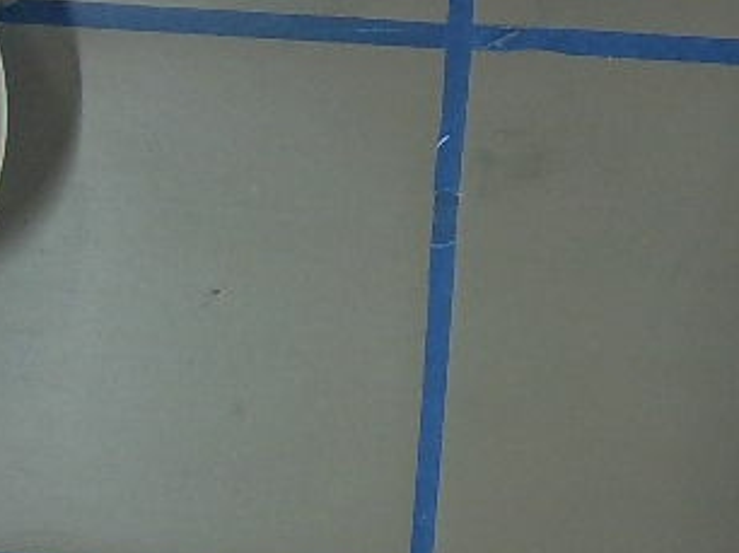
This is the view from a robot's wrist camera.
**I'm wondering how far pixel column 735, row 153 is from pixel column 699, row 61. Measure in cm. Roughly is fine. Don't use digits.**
Four centimetres.

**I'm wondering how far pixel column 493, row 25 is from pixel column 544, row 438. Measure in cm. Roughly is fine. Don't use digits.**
Seventeen centimetres.

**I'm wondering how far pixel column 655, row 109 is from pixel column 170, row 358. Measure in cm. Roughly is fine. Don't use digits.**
Twenty-three centimetres.

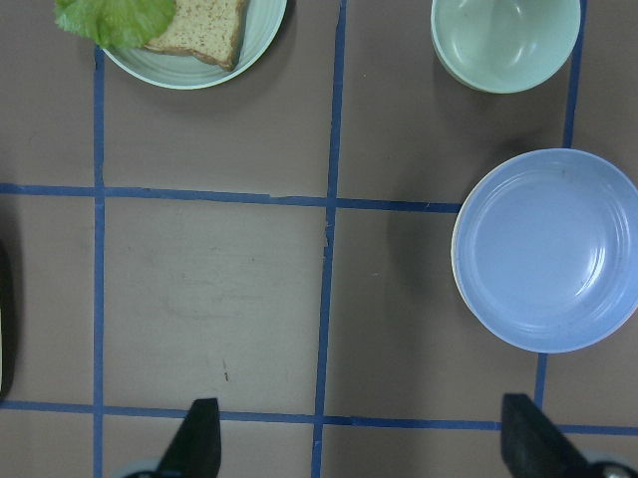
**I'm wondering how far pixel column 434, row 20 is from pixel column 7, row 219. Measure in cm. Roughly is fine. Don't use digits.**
Forty-eight centimetres.

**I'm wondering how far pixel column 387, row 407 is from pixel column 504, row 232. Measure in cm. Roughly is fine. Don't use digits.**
Twenty-three centimetres.

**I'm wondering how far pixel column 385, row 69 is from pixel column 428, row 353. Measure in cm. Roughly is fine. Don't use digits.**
Thirty-one centimetres.

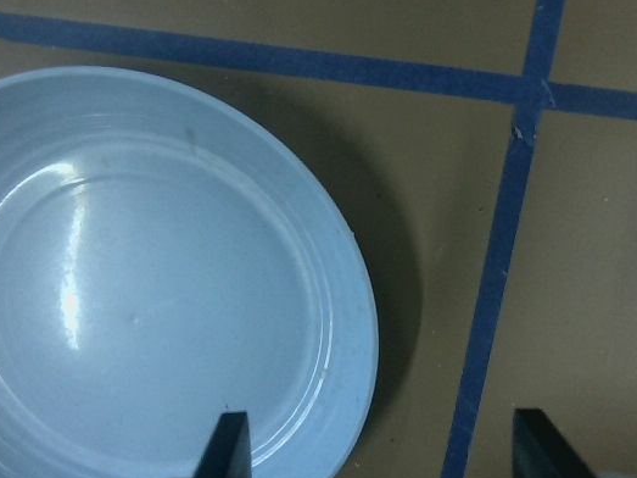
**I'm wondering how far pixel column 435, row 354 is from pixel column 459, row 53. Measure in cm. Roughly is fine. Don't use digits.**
Twelve centimetres.

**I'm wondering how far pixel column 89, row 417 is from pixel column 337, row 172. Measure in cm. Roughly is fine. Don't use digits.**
Fifteen centimetres.

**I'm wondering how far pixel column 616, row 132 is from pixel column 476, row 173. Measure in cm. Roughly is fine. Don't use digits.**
Five centimetres.

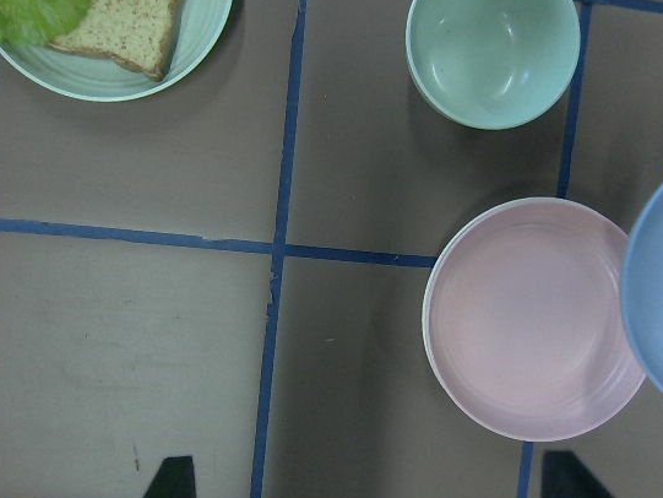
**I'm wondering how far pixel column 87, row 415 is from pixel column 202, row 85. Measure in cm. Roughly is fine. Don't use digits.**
Thirty centimetres.

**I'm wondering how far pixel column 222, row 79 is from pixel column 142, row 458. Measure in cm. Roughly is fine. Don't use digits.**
Thirty-three centimetres.

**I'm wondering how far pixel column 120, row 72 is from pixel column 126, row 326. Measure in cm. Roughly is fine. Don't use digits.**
Twenty-one centimetres.

